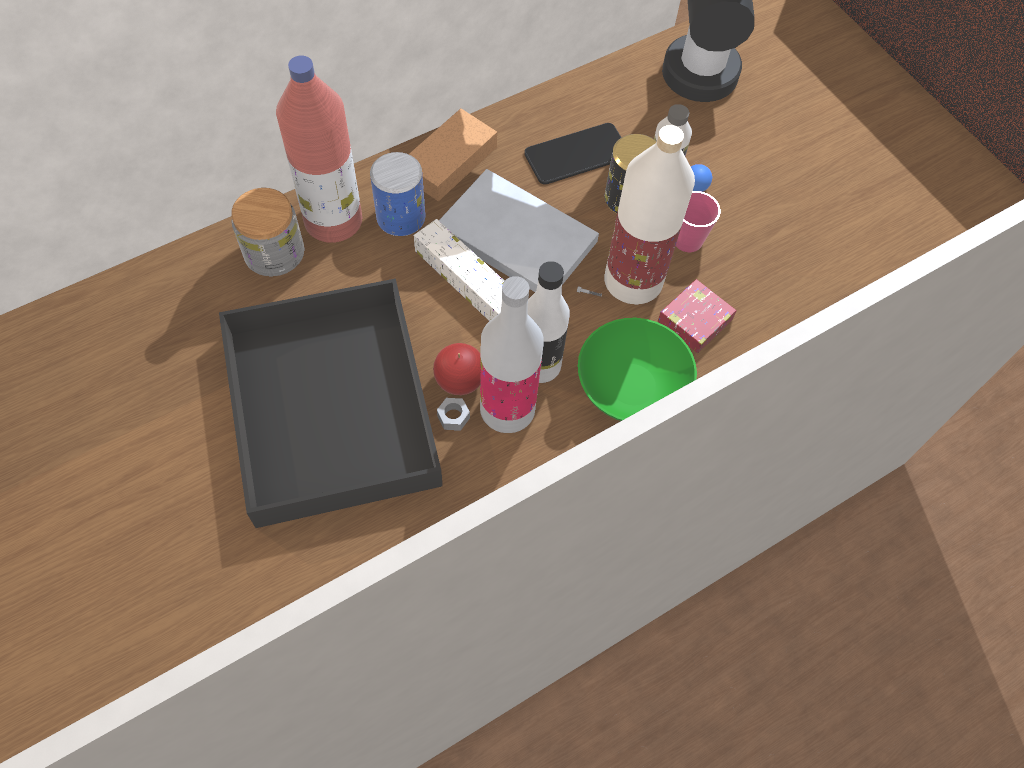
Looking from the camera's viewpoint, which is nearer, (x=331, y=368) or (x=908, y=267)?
(x=908, y=267)

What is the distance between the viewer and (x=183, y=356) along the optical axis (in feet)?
4.452

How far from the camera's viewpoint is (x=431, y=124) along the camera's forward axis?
2041 mm

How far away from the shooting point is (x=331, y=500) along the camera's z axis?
4.028ft

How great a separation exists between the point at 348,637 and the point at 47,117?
107.6cm

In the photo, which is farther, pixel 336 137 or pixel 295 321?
pixel 295 321

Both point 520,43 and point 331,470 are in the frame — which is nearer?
point 331,470

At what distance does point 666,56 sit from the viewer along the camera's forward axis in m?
1.608

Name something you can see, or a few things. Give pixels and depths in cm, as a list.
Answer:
- bottle [550, 318]: 121.9 cm
- ball [701, 177]: 148.6 cm

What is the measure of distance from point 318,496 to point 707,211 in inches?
27.61

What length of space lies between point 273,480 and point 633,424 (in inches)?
22.76

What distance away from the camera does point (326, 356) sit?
4.465 ft

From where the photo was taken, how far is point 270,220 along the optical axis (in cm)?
134.2

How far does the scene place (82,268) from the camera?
1.832m

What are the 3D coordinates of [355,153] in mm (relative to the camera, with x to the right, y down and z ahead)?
(-320, -471, 1986)

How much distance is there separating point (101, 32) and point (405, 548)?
3.484 feet

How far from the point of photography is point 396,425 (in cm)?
131.6

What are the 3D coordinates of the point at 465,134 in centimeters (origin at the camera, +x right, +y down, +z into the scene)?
(-7.2, -38.8, 151.1)
